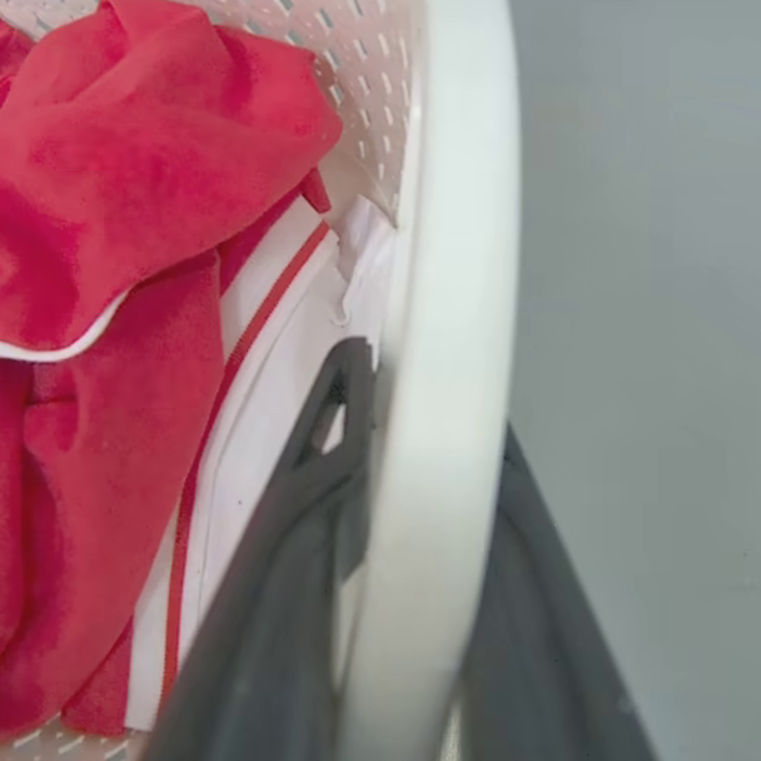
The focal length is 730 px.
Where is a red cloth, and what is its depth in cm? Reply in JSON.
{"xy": [28, 180], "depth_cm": 17.3}
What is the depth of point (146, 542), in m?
0.20
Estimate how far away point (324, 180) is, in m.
0.22
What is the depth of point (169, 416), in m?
0.20
